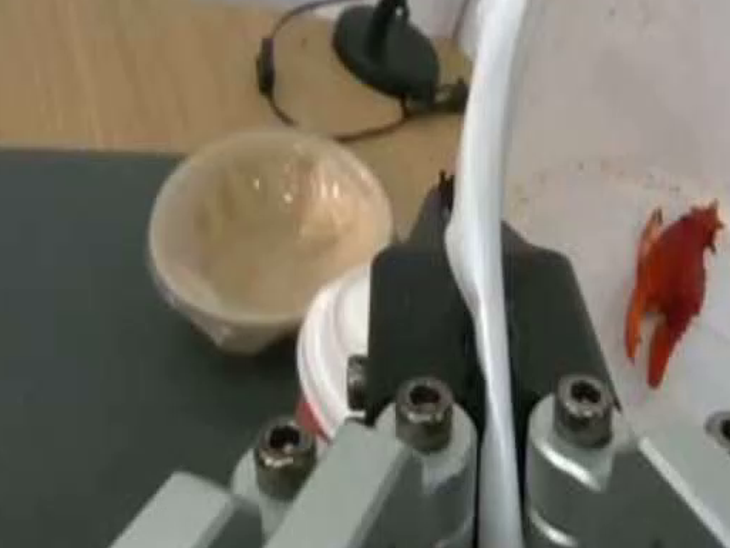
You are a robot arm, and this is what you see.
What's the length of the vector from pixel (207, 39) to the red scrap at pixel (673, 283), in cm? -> 67.2
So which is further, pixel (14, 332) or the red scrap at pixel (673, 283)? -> pixel (14, 332)
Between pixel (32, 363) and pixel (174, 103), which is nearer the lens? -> pixel (32, 363)
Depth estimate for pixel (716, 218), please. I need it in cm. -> 18.9
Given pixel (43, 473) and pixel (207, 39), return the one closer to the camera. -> pixel (43, 473)
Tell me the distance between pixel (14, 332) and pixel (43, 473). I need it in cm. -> 8.8
